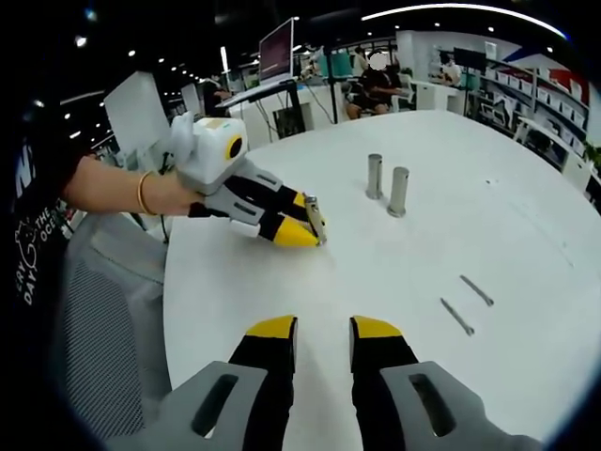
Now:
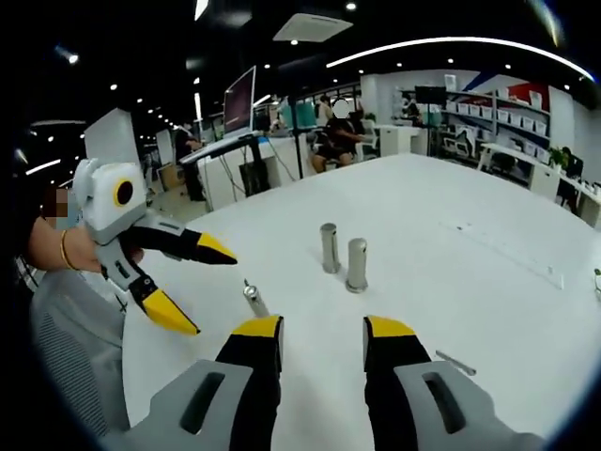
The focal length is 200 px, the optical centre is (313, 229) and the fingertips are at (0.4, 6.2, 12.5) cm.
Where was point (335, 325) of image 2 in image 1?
[375, 247]
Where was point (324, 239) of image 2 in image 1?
[371, 166]
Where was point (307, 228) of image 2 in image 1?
[350, 165]
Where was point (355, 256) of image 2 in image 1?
[398, 182]
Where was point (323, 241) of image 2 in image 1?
[369, 169]
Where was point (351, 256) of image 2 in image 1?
[395, 182]
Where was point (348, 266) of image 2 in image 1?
[391, 191]
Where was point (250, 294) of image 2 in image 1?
[309, 202]
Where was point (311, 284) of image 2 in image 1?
[356, 206]
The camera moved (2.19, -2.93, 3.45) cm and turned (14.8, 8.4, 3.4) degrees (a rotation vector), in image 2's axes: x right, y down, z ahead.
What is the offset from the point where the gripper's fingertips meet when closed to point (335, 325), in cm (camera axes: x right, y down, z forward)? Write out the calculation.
Match in image 1: (375, 247)
Lens distortion: too large to triangulate
Depth by eye ≈ 18.9 cm
Right of the camera ≈ 2.3 cm
Down from the camera ≈ 9.9 cm
Offset = (right, down, depth) - fingertips = (2.3, 9.9, 18.9) - (0.4, 6.2, 12.5) = (1.9, 3.7, 6.4) cm
Would closing now pinch that exact spot? no
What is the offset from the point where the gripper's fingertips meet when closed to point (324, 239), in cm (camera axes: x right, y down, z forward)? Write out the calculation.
Match in image 1: (371, 166)
Lens distortion: too large to triangulate
Depth by eye ≈ 23.8 cm
Right of the camera = (x - centre x) * depth / focal length = (324 - 313) * 23.8 / 200 = 1.3 cm
Down from the camera = (y - centre y) * depth / focal length = (239 - 229) * 23.8 / 200 = 1.2 cm
Offset = (right, down, depth) - fingertips = (1.3, 1.2, 23.8) - (0.4, 6.2, 12.5) = (0.9, -5.0, 11.3) cm
Would closing now pinch that exact spot? no
